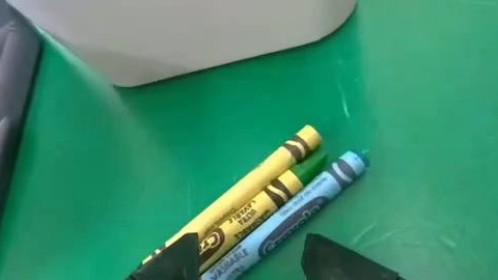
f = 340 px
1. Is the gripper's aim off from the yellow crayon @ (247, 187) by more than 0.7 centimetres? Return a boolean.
True
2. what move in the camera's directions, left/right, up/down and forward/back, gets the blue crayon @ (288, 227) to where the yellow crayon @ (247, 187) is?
Left 1.3 centimetres, then up 1.3 centimetres, then forward 0.7 centimetres.
